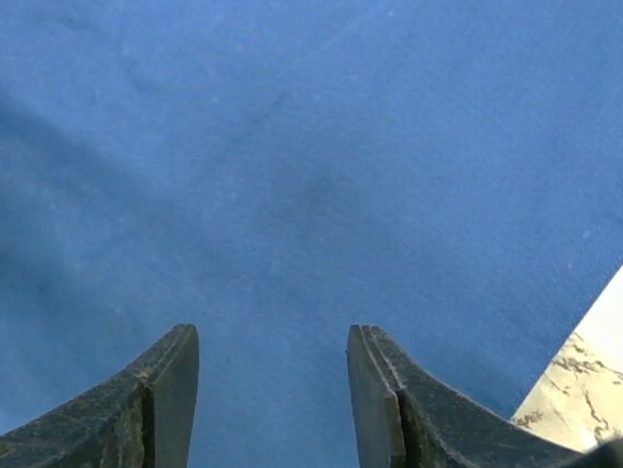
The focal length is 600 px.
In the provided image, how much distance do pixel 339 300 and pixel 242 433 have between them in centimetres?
6.9

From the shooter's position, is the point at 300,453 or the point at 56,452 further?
the point at 300,453

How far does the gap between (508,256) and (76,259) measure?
17.6 cm

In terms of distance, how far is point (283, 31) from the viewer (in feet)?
0.786

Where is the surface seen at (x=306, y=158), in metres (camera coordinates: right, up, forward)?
(-0.002, 0.029, 0.238)

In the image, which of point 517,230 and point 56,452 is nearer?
point 56,452

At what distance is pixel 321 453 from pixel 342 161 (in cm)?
11.7

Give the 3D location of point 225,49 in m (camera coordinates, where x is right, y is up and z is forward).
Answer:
(-0.035, 0.074, 0.243)

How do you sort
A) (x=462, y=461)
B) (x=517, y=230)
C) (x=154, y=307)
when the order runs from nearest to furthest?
(x=462, y=461), (x=517, y=230), (x=154, y=307)

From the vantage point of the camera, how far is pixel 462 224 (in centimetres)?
22.9

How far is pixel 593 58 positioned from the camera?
0.222 m

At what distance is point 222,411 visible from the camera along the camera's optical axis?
243 millimetres

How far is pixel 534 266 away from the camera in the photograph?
0.737 ft

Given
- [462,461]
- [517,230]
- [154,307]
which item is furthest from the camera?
[154,307]

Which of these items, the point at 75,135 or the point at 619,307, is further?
the point at 75,135

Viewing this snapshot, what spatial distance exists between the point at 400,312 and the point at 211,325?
0.077m

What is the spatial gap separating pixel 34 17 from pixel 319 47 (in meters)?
0.124

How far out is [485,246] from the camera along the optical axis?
8.95 inches

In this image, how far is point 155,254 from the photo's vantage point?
0.248 meters

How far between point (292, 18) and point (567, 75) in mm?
106

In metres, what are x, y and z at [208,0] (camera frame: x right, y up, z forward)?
(-0.041, 0.094, 0.244)

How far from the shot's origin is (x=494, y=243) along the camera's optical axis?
0.227m

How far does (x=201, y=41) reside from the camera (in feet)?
0.802
